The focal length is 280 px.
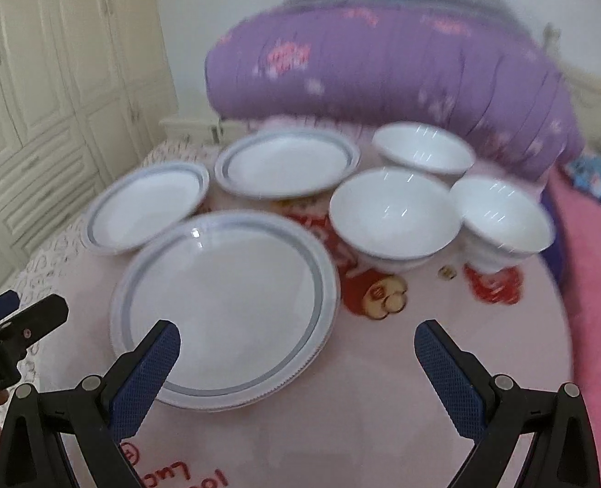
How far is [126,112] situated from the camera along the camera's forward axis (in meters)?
1.479

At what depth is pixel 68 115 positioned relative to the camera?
112.6 cm

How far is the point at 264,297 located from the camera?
245mm

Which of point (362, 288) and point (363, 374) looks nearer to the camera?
point (363, 374)

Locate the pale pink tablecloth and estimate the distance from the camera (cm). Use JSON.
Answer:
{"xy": [347, 420], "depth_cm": 16.9}

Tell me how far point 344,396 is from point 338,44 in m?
0.643

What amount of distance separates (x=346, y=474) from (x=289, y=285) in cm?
16.3

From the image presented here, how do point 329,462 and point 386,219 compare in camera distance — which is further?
point 386,219

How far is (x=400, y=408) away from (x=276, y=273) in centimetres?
15.8

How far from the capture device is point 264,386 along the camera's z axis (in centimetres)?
16.4

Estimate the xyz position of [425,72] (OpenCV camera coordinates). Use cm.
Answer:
(25.0, -33.8, 44.6)

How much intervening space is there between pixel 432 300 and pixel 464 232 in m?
0.070

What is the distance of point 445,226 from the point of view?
0.225m

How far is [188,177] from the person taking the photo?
1.276 feet

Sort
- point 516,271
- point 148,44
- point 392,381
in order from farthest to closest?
point 148,44, point 516,271, point 392,381

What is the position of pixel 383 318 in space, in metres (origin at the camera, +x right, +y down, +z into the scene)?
(0.070, 0.063, 0.226)

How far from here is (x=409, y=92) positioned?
0.482 metres

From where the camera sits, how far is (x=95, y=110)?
1278mm
